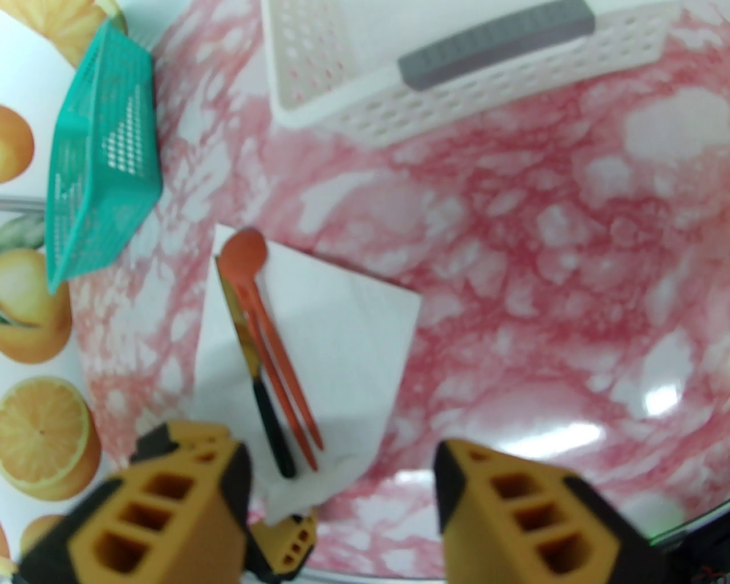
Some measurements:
Q1. Could you estimate how far the spot at pixel (x=616, y=49) is from the camera in millimeters? No need to be exact.
A1. 111

Q2. In this picture, how far from the camera is the spot at pixel (x=231, y=323) in millimeters? No need to be exact.
A2. 306

Q3. Estimate how far from the lens the spot at pixel (x=121, y=299) is. [millimeters] No need to be exact.
A3. 460

Q4. How far is the spot at pixel (x=307, y=143) from me, looking through this camera in millimeters? No need to be exact.
A4. 262

Q5. Given 500mm, is the spot at pixel (x=381, y=562) nearer the camera than that? Return a boolean.
A5. true

Q6. Roughly how far is the spot at pixel (x=231, y=323) from the spot at pixel (x=381, y=562) in the actual scene in millimeters? No need to be exact.
A6. 232

Q7. Estimate the true distance between the spot at pixel (x=121, y=299) and the spot at pixel (x=616, y=49). [millimeters] No need to be exact.
A7. 573

Q8. Estimate the distance between the camera and the spot at pixel (x=600, y=327). [millimeters] No need to be exact.
A8. 153

